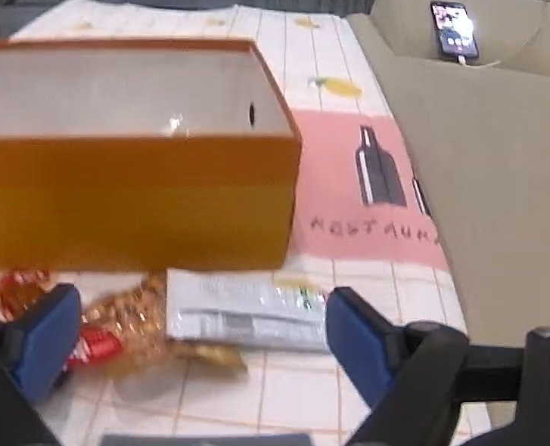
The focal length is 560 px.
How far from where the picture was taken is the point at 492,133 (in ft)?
2.265

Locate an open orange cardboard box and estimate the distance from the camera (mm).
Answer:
(100, 204), 370 mm

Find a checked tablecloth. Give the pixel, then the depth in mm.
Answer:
(275, 409), 329 mm

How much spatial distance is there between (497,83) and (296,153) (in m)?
0.615

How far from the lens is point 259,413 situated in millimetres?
325

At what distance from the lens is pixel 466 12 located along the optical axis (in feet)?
3.275

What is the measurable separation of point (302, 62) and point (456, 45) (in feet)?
1.023

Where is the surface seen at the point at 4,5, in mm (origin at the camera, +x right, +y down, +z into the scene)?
(-1325, -1061, 2422)

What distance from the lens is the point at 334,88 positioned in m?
0.755

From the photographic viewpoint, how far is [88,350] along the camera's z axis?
0.317m

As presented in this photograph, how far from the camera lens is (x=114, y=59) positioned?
515mm

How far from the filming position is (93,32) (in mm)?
877

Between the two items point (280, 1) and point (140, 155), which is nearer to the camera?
point (140, 155)

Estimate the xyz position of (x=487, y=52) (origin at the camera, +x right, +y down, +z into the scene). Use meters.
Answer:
(0.394, -0.298, 0.950)

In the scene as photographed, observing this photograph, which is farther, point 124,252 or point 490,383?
point 124,252

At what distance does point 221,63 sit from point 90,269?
24.9 cm

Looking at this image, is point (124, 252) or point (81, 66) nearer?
point (124, 252)

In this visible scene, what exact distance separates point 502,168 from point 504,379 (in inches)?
22.70

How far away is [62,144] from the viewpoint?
13.34 inches
